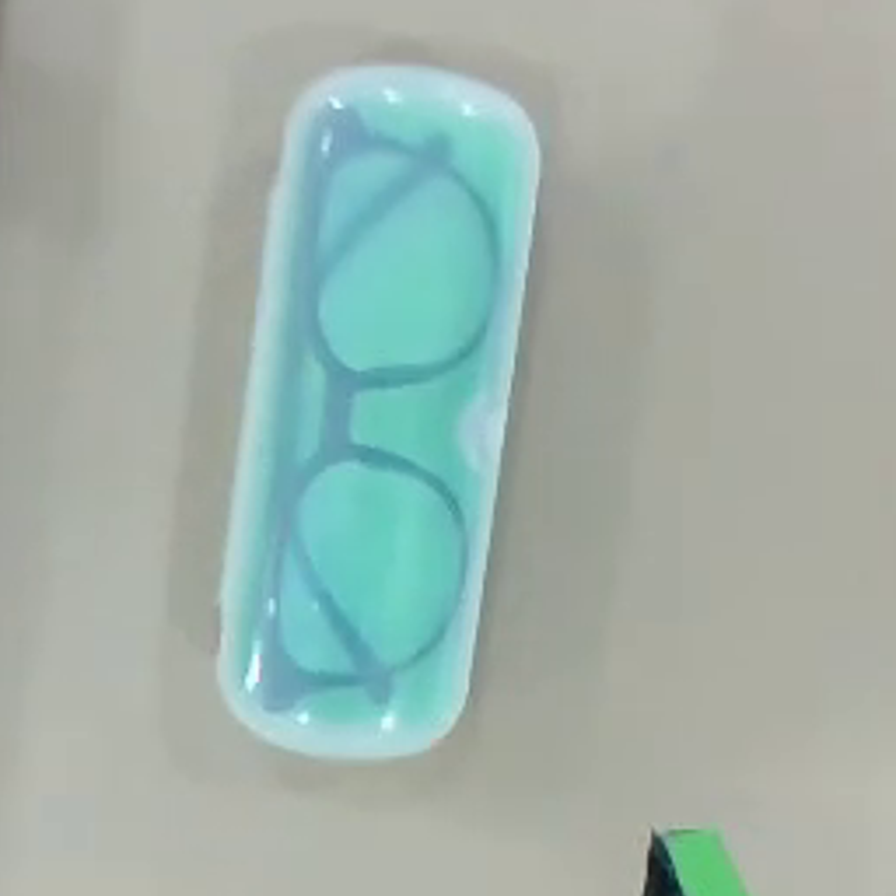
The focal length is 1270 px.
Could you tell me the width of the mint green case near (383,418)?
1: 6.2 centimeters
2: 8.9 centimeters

1

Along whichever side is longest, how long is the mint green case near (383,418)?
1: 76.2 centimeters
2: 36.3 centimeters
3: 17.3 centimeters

3

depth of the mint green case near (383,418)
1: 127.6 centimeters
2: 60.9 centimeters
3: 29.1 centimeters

3

